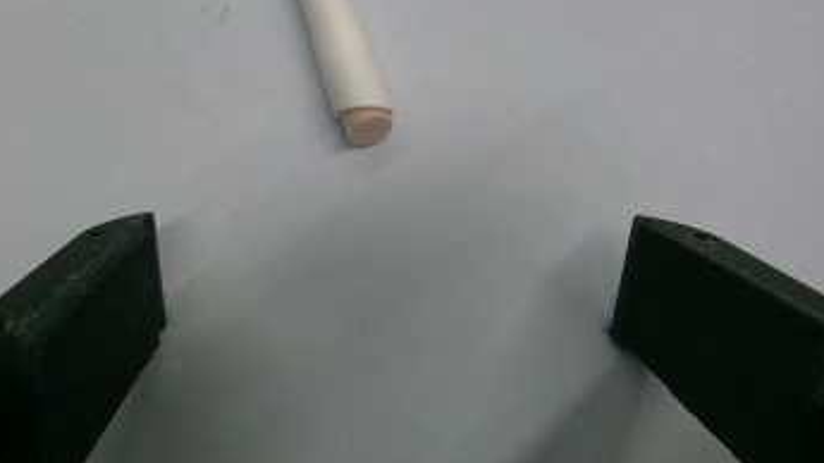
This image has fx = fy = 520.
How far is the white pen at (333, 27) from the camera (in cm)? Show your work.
Actual size ≈ 1.2 cm
Edges: (310, 35), (360, 19)
Size in pixels = √((360 - 310)² + (35 - 19)²) = 52 px
Distance from the camera = focal length · actual size / size in pixels = 520 · 1.2 / 52 = 12.0 cm
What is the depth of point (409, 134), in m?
0.121
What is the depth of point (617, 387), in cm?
9.5
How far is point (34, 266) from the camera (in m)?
0.106
